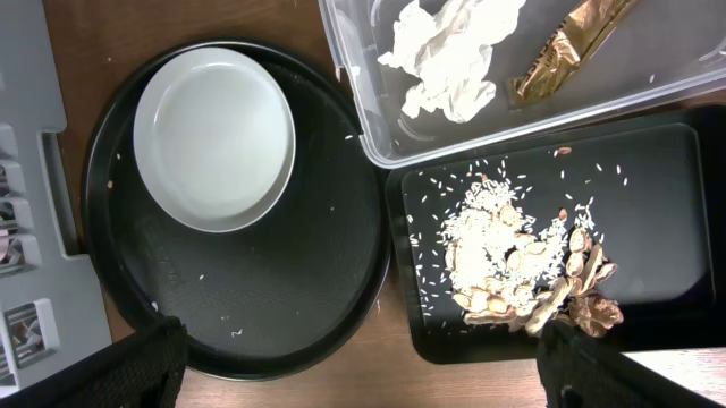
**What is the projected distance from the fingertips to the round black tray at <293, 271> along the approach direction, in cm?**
25.7 centimeters

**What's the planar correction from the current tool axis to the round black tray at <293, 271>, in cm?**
7.3 centimeters to the left, then 16.0 centimeters down

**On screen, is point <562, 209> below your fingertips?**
no

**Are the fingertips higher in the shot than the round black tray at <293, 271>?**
no

